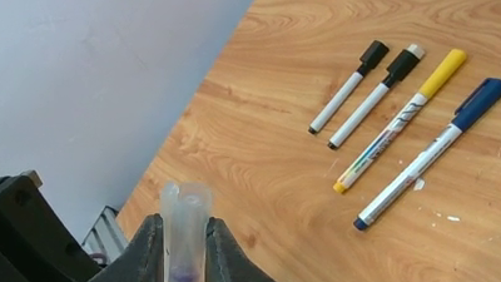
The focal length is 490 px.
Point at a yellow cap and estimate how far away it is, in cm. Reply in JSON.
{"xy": [451, 62], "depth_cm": 36.7}
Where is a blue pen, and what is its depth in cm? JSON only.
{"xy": [490, 89], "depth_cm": 32.7}
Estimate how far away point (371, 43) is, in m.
0.454
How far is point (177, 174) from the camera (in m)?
0.684
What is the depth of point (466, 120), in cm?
33.3
